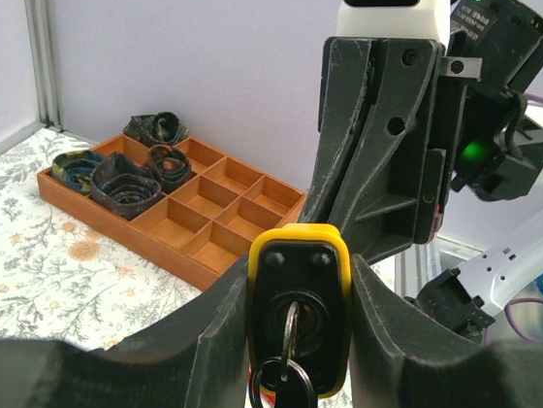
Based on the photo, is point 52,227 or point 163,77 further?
point 163,77

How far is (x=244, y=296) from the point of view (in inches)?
4.36

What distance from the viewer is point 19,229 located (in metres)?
0.622

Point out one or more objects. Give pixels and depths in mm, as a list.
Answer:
- yellow lock [298, 262]: 113 mm
- silvery key [289, 326]: 110 mm

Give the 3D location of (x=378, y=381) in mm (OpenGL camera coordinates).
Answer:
(20, -32, -74)

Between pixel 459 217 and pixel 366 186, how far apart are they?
0.708 metres

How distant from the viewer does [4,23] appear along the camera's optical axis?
70.7 cm

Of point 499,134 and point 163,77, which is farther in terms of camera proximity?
point 163,77

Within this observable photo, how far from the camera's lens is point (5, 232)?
0.612 m

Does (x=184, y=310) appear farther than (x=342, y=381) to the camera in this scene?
No

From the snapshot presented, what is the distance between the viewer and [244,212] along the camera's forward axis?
72.2cm

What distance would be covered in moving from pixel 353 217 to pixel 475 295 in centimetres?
38.2

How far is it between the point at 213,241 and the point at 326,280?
56.7 centimetres

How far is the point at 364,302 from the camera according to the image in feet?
0.317

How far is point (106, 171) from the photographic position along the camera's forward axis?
651 millimetres

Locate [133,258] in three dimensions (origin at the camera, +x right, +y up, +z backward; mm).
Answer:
(-199, -80, -623)

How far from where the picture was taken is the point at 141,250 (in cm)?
62.1

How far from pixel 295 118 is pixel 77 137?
431mm
